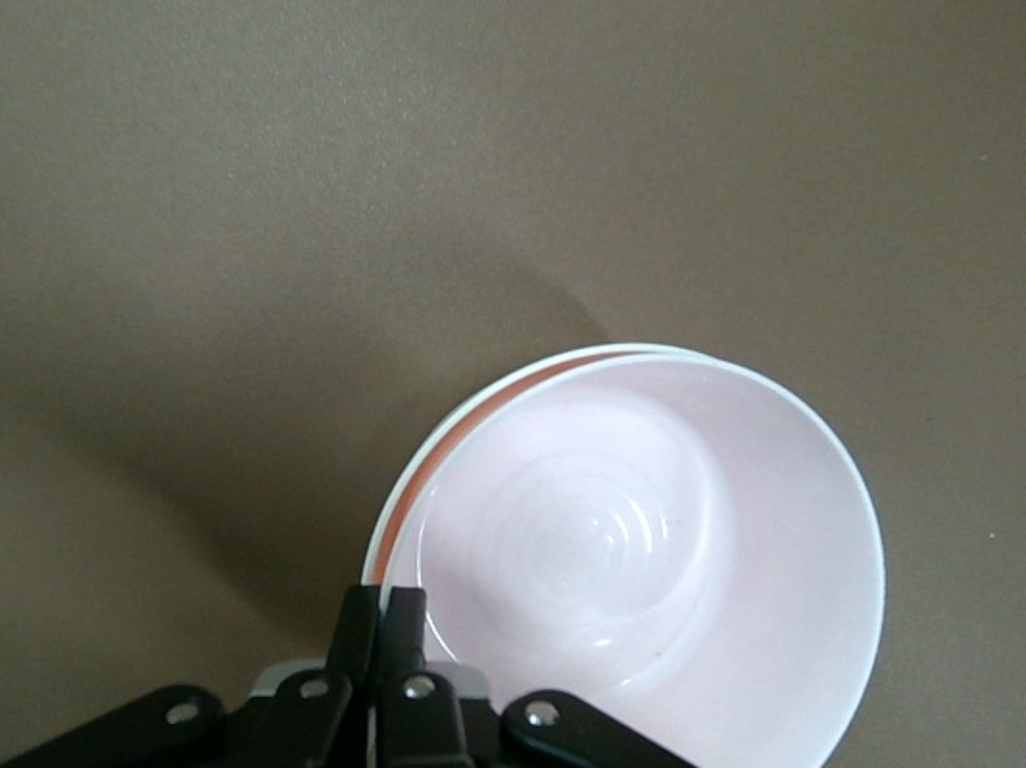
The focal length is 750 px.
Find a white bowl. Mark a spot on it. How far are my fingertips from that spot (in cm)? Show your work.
Where the fingertips would meet: at (383, 631), depth ≈ 16.4 cm
White bowl: at (636, 528), depth ≈ 19.5 cm
Forward = object depth - fingertip depth = 19.5 - 16.4 = 3.1 cm
Right of the fingertips ≈ 6.5 cm
Down from the fingertips ≈ -1.5 cm
Total distance = √(forward² + right² + down²) = √(3.1² + 6.5² + (-1.5)²) = 7.4 cm
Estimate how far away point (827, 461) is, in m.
0.160
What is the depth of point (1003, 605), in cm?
23.8
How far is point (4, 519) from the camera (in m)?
0.189
